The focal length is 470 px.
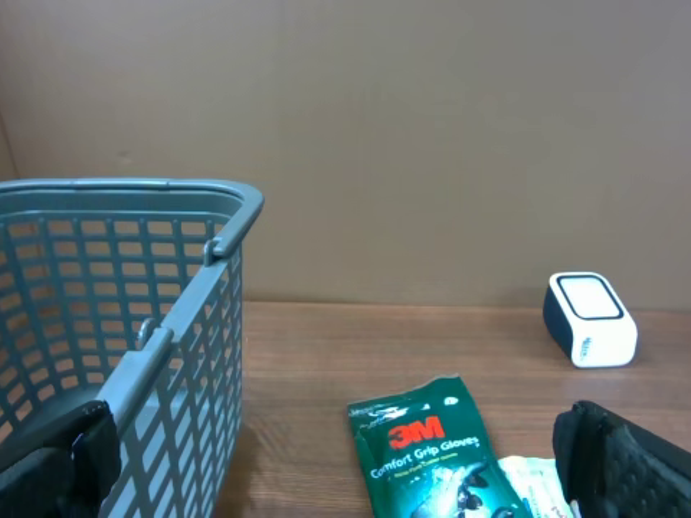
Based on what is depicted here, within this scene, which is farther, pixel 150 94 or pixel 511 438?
pixel 150 94

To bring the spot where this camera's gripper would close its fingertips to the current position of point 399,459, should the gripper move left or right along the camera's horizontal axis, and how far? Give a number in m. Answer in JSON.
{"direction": "right", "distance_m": 0.055}

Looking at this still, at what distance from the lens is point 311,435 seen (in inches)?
20.77

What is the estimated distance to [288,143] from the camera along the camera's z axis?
2.258 ft

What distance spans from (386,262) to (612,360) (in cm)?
34.8

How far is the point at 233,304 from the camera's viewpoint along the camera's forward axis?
1.284ft

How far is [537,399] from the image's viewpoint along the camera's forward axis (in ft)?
1.893

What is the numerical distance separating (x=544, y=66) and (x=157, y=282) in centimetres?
55.6

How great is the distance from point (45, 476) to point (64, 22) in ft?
2.467

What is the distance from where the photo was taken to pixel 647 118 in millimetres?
637

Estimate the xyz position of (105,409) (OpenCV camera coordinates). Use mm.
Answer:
(-47, 30, 91)

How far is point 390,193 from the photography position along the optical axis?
710mm

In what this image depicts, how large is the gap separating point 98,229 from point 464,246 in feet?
1.681

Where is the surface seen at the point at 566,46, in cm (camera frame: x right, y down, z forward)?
(28.9, -27.7, 60.7)

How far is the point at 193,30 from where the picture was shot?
0.630 m

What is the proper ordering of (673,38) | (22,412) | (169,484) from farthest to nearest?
(673,38) > (22,412) > (169,484)

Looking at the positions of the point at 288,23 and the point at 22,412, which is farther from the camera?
the point at 288,23

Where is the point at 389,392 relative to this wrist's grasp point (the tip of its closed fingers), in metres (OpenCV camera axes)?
(0.057, 0.134, 0.496)

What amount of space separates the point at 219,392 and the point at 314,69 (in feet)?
1.505

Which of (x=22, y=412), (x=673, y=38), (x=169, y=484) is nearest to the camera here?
(x=169, y=484)

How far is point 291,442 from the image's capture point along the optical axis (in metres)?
0.519

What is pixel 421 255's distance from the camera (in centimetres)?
75.0

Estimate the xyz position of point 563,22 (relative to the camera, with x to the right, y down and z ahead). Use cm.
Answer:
(27.9, -30.3, 59.5)

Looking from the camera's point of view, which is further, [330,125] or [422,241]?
[422,241]

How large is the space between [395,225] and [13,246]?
49.2 centimetres

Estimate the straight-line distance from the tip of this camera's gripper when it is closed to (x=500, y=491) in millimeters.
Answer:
384

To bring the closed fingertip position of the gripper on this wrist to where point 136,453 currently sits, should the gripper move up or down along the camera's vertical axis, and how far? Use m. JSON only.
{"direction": "down", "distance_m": 0.064}
